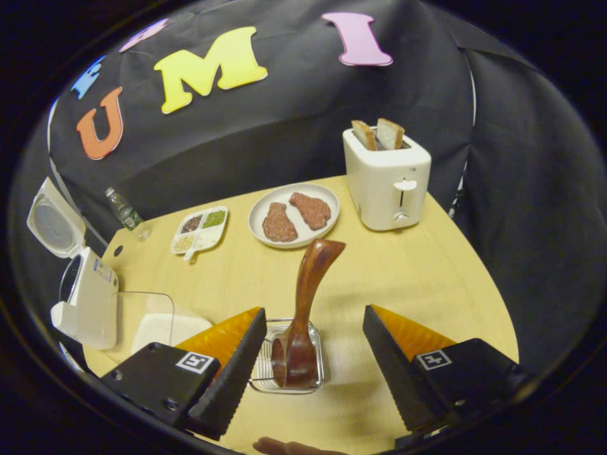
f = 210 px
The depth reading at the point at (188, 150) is 530 mm.
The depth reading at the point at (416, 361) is 60 mm.
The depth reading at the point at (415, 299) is 258 mm.
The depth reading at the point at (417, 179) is 275 mm.
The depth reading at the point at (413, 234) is 353 mm.
